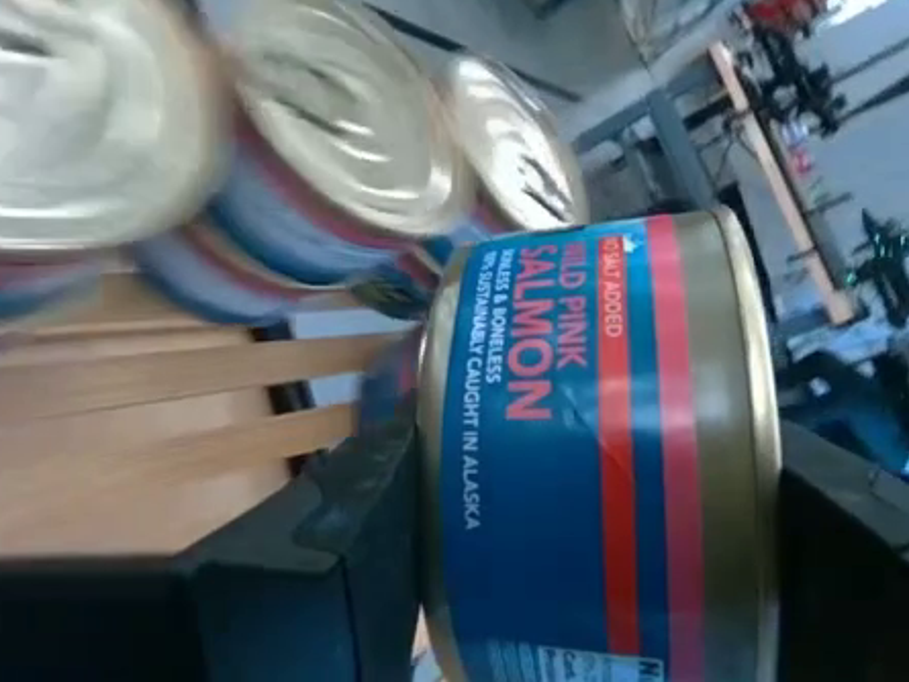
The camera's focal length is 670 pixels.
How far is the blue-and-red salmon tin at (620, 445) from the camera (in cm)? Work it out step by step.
Physical span ≈ 4.4 cm
Endpoints: (419, 445), (781, 445)
Span in pixels = 781 − 419 = 362 px
Depth = focal length × physical span ÷ span in pixels = 670 × 4.4 ÷ 362 = 8.1 cm
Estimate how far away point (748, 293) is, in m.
0.09
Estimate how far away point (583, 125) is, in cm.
344.0
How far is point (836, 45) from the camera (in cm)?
346.3
